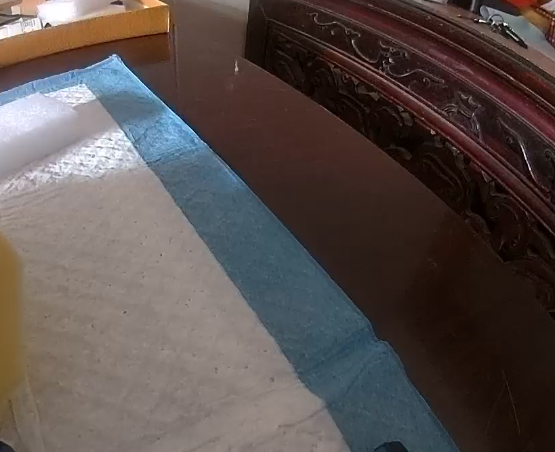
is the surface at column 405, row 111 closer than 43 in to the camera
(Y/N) Y.
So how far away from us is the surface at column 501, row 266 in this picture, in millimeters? 196
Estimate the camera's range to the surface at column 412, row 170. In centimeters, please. 53.6
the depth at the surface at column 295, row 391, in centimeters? 12.4
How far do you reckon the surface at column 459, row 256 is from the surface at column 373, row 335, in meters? 0.078
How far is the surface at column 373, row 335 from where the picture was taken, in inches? 5.7
